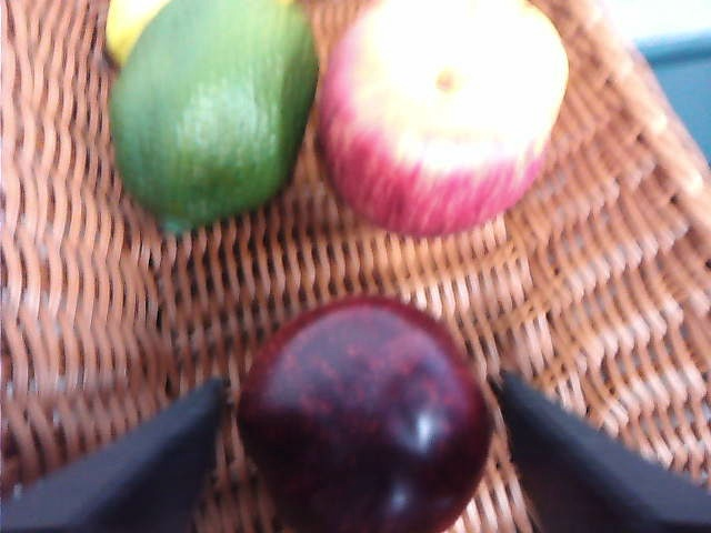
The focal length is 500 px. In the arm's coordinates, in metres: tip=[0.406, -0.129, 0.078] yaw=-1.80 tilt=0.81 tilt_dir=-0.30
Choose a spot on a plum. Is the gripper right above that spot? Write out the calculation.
Plum: at (366, 414)
Where the gripper would land: (367, 388)
Offset right in the picture: about -0.001 m
Offset up in the picture: about -0.008 m
Picture right, in the arm's axes = (cos(yaw), sin(yaw)) = (cos(-1.80), sin(-1.80)) = (-0.227, -0.974)
Picture up, in the arm's axes = (-sin(yaw), cos(yaw)) = (0.974, -0.227)
Move = offset right * picture right + offset up * picture up = -0.001 * (-0.227, -0.974) + (-0.008) * (0.974, -0.227) = (-0.008, 0.003) m
Goal = tip + move = (0.406, -0.129) + (-0.008, 0.003) = (0.398, -0.126) m
Distance to move = sqrt((-0.008)^2 + 0.003^2) = 0.009 m
Lined up (within 0.02 m)? 0.009 < 0.02, so yes
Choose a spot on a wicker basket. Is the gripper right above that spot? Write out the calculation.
Wicker basket: at (622, 289)
Where the gripper would land: (367, 388)
Offset right in the picture: about 0.080 m
Offset up in the picture: about 0.034 m
Picture right, in the arm's axes = (cos(yaw), sin(yaw)) = (cos(-1.80), sin(-1.80)) = (-0.227, -0.974)
Picture up, in the arm's axes = (-sin(yaw), cos(yaw)) = (0.974, -0.227)
Move = offset right * picture right + offset up * picture up = 0.080 * (-0.227, -0.974) + 0.034 * (0.974, -0.227) = (0.015, -0.086) m
Goal = tip + move = (0.406, -0.129) + (0.015, -0.086) = (0.421, -0.215) m
Distance to move = sqrt(0.015^2 + (-0.086)^2) = 0.087 m
Lined up (within 0.02 m)? 0.087 >= 0.02, so no
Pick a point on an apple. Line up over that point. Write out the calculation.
Apple: at (444, 111)
Where the gripper would land: (367, 388)
Offset right in the picture: about 0.019 m
Offset up in the picture: about 0.064 m
Picture right, in the arm's axes = (cos(yaw), sin(yaw)) = (cos(-1.80), sin(-1.80)) = (-0.227, -0.974)
Picture up, in the arm's axes = (-sin(yaw), cos(yaw)) = (0.974, -0.227)
Move = offset right * picture right + offset up * picture up = 0.019 * (-0.227, -0.974) + 0.064 * (0.974, -0.227) = (0.058, -0.033) m
Goal = tip + move = (0.406, -0.129) + (0.058, -0.033) = (0.464, -0.162) m
Distance to move = sqrt(0.058^2 + (-0.033)^2) = 0.067 m
Lined up to begin with (within 0.02 m)? 0.067 >= 0.02, so no
